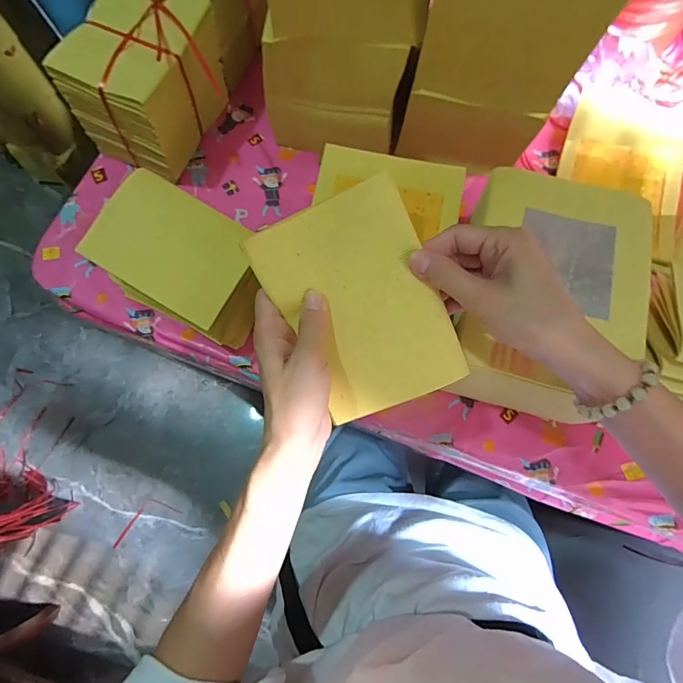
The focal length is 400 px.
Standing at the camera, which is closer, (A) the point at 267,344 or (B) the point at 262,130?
(A) the point at 267,344

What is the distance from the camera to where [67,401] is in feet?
3.911

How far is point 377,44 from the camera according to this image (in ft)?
1.416

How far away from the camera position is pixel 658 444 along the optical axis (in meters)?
0.274

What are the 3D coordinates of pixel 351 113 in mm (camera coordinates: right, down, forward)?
(13, -285, 504)

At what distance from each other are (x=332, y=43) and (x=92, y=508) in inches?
48.70

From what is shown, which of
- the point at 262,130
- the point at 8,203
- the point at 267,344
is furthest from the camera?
the point at 8,203

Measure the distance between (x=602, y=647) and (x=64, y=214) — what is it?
94.1 centimetres

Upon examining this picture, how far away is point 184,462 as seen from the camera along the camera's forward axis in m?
1.173

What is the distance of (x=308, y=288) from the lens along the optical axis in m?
0.305

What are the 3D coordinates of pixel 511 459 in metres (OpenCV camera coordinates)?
(0.189, 0.131, 0.450)

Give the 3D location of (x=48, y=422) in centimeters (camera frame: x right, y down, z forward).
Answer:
(-85.2, 23.5, 117.3)

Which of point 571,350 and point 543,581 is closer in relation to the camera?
point 571,350

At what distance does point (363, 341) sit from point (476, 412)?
0.732 ft

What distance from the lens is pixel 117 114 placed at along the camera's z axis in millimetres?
460

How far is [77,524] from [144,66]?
115.9 cm

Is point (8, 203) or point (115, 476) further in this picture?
point (8, 203)

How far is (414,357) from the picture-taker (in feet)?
1.019

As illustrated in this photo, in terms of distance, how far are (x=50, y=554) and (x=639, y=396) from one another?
138.3 centimetres

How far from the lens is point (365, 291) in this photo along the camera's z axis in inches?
11.98

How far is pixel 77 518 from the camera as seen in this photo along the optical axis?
110.7 centimetres

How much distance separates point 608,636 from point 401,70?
79.5 centimetres

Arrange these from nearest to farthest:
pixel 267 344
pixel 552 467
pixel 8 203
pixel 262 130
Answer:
pixel 267 344
pixel 552 467
pixel 262 130
pixel 8 203
